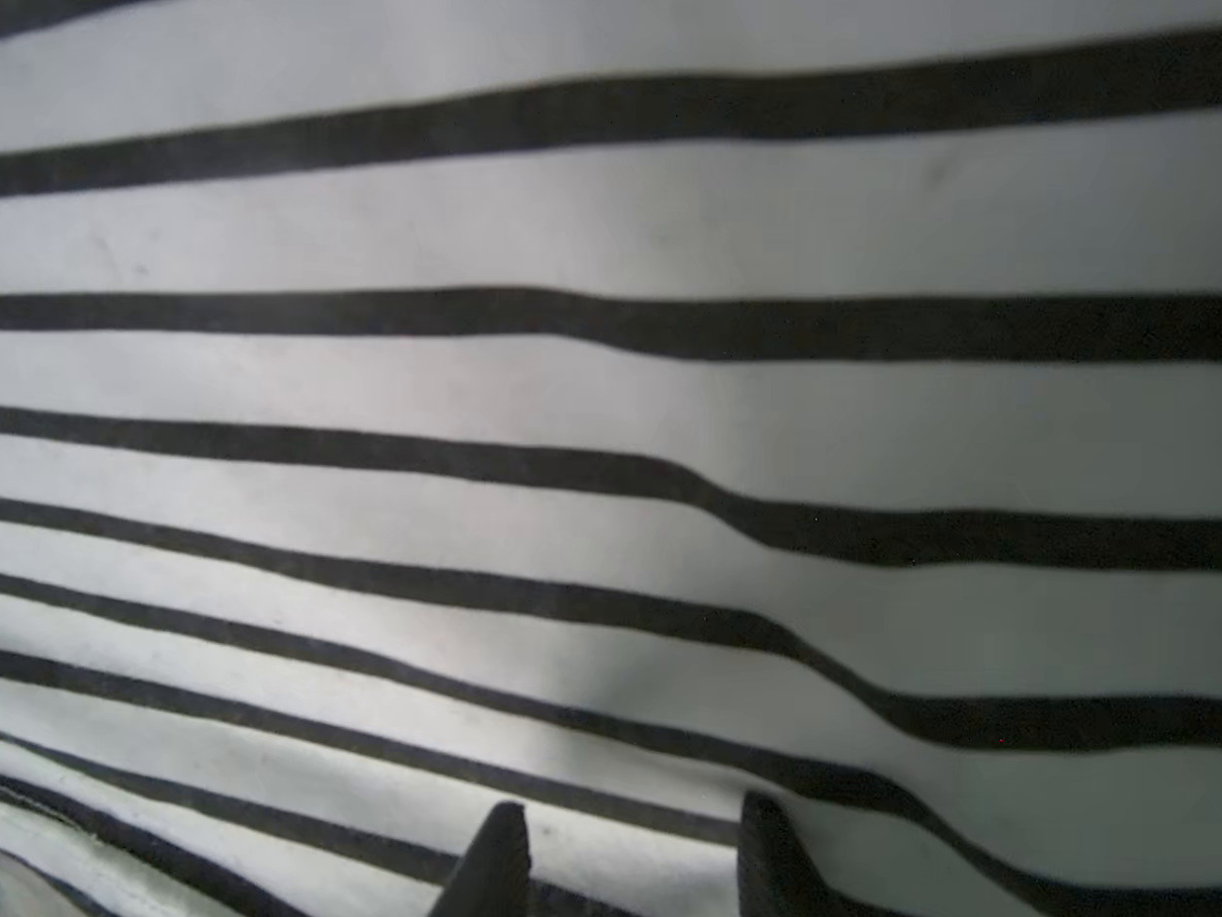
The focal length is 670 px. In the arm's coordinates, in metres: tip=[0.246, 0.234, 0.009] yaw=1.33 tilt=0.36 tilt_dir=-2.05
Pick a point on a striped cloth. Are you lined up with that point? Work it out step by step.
Striped cloth: at (620, 349)
Going straight down, the gripper lands at: (632, 805)
Error right in the picture ~ 0.000 m
Error up in the picture ~ 0.067 m
Picture right, in the arm's axes = (cos(yaw), sin(yaw)) = (cos(1.33), sin(1.33)) = (0.238, 0.971)
Picture up, in the arm's axes = (-sin(yaw), cos(yaw)) = (-0.971, 0.238)
Move = error right * picture right + error up * picture up = 0.000 * (0.238, 0.971) + 0.067 * (-0.971, 0.238) = (-0.065, 0.016) m
Target = tip + move = (0.246, 0.234) + (-0.065, 0.016) = (0.181, 0.250) m
Distance to move = sqrt((-0.065)**2 + 0.016**2) = 0.067 m
Lined up (within 0.02 m)? 0.067 >= 0.02, so no
